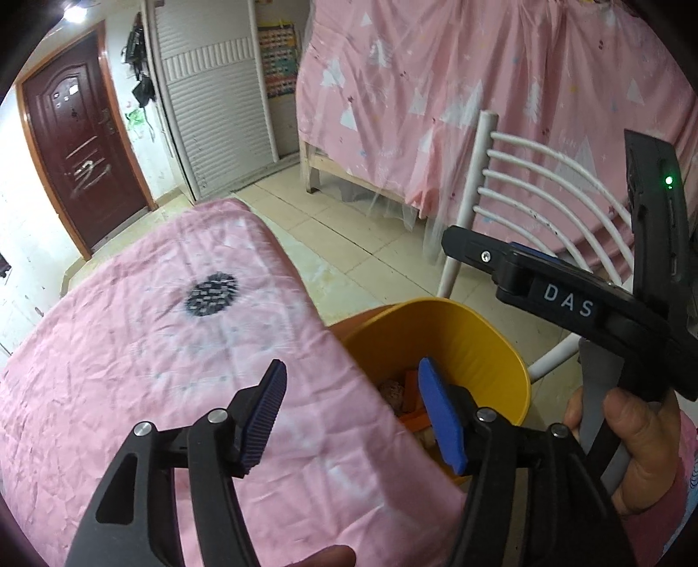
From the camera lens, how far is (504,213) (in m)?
0.840

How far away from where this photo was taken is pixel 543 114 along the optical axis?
589 millimetres

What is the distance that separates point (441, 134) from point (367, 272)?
0.708 m

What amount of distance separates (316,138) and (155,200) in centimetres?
165.3

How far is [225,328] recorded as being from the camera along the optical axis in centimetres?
18.4

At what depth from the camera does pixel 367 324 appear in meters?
0.314

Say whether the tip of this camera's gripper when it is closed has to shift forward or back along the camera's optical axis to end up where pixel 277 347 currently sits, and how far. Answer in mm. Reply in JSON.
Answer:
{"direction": "forward", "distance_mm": 43}

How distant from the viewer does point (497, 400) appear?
0.310 meters

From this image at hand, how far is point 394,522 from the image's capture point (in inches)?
4.03

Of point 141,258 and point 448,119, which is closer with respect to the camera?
point 141,258

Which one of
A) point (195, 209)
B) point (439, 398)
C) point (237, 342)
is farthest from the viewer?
point (195, 209)

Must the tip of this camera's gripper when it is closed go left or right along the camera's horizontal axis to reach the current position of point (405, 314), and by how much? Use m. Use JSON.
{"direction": "right", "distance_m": 0.071}

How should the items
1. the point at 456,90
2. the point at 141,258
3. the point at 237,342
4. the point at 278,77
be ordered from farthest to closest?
the point at 278,77 → the point at 456,90 → the point at 141,258 → the point at 237,342

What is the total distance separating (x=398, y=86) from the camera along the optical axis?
0.921 meters

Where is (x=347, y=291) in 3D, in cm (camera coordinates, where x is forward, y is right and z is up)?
(118.2, -1.6, 2.5)

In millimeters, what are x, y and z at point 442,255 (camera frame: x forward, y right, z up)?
(1157, 414, 190)

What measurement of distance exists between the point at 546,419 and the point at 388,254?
3.464ft

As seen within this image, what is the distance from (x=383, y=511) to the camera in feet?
0.351

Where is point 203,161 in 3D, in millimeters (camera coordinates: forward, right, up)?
(1535, -1056, 978)

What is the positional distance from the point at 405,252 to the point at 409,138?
57.0 cm

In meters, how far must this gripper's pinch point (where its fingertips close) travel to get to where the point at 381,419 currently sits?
0.043

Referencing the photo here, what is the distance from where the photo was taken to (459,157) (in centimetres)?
86.9

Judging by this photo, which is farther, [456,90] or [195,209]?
[456,90]

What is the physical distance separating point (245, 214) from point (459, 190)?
933mm

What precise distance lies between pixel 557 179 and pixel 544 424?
91.9cm

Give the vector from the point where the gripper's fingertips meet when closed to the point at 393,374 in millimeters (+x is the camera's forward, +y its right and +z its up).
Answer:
(309, 73, -96)
